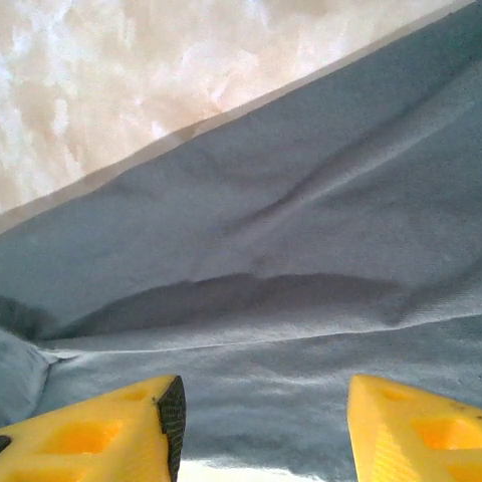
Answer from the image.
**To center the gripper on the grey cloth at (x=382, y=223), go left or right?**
right

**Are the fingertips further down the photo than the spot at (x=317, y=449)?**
no

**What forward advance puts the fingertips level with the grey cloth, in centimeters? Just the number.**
10.4

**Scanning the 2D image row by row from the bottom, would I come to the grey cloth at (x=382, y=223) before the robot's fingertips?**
no

